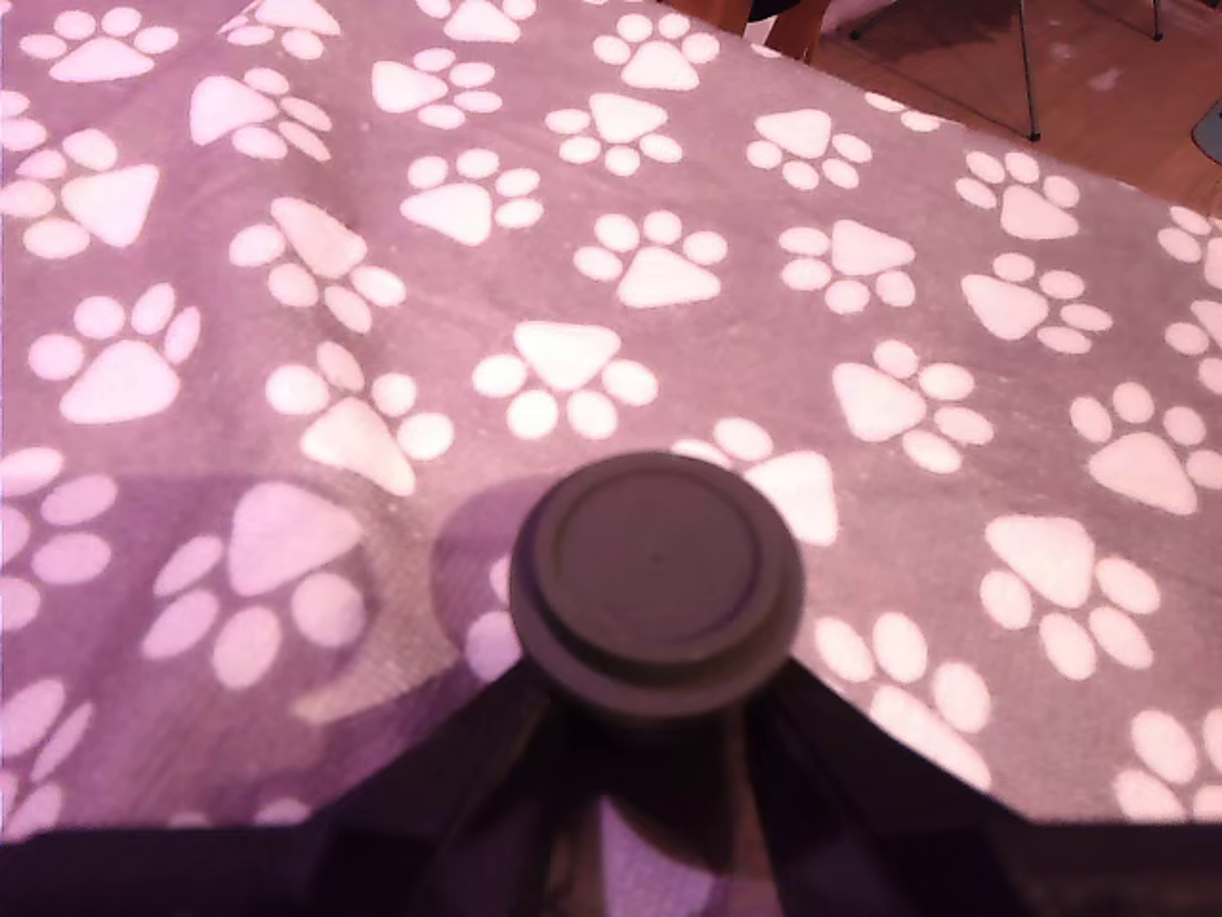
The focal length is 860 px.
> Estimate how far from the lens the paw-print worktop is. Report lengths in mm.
193
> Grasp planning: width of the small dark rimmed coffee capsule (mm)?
34
